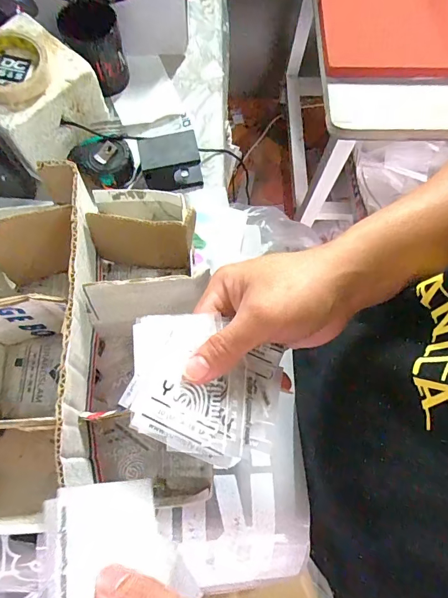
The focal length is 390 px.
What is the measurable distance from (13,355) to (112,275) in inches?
5.07

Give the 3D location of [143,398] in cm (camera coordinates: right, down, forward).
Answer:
(-4.7, 5.8, 22.9)

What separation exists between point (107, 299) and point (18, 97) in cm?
32.2

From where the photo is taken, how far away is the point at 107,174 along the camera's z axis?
1.782 feet

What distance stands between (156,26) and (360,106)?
13.56 inches

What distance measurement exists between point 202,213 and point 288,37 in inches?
38.25

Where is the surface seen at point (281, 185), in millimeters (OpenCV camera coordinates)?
(211, -420, 1438)

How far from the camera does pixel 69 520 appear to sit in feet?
0.671

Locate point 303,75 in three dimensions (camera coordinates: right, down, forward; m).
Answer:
(0.269, -0.754, 1.319)

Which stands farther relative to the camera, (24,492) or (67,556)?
(24,492)

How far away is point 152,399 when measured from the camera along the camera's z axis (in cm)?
23.0

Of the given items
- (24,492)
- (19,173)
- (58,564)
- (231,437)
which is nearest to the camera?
(58,564)

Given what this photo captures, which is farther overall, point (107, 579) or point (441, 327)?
point (441, 327)

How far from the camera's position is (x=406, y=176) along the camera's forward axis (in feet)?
3.599

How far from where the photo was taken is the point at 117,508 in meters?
0.216

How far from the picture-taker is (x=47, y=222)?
1.304ft

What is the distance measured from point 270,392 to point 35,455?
0.265 metres

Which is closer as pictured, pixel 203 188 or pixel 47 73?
pixel 47 73

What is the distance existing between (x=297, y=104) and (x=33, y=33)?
1050mm

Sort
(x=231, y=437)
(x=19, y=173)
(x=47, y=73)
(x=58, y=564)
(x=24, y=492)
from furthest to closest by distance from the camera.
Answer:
(x=19, y=173) → (x=47, y=73) → (x=24, y=492) → (x=231, y=437) → (x=58, y=564)

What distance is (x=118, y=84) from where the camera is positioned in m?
0.591

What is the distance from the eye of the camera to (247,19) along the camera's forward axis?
1.178 metres

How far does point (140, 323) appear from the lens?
0.802 feet
